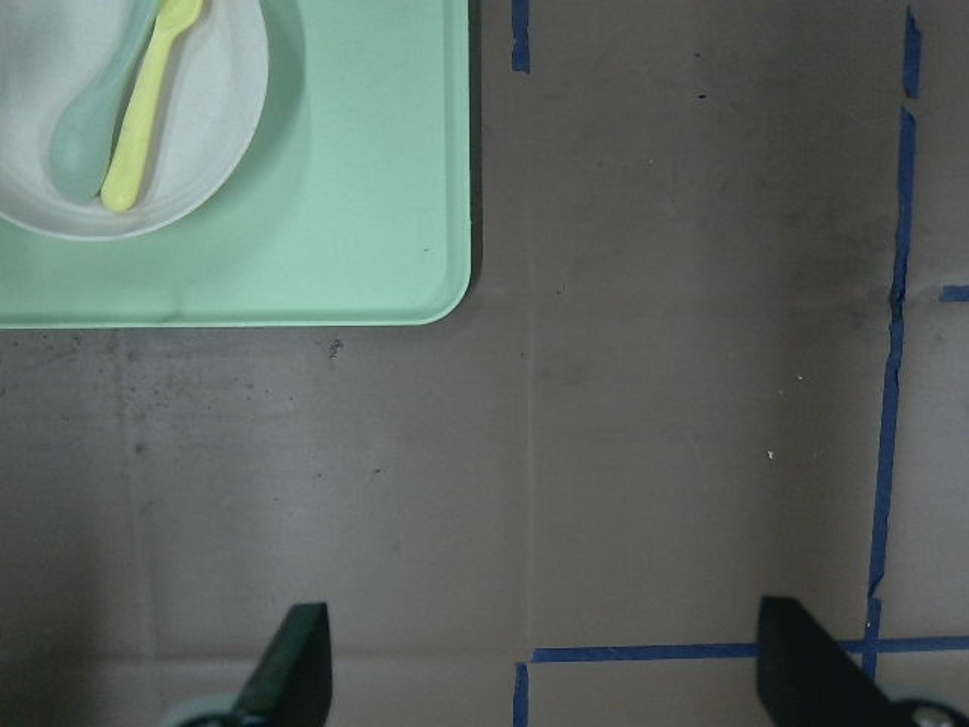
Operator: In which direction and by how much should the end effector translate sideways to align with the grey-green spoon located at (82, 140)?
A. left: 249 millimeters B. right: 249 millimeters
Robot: A
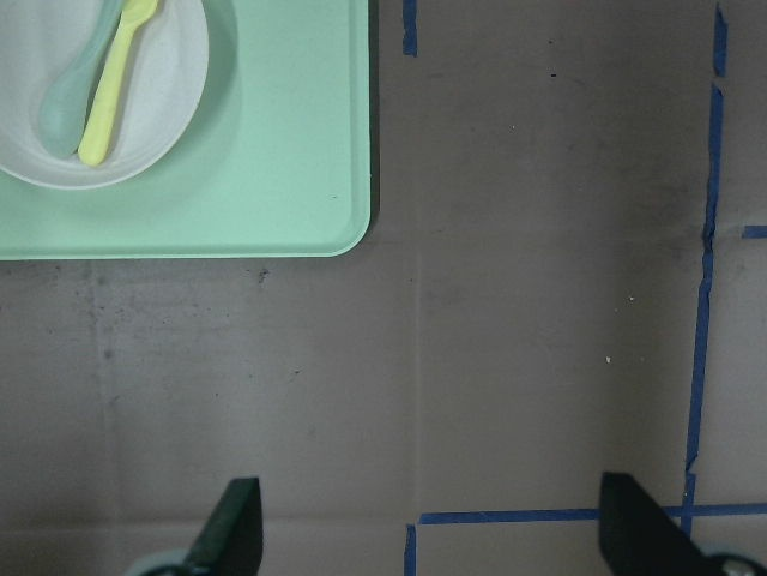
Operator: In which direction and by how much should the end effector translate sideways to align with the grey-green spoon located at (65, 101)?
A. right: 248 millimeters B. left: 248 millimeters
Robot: B
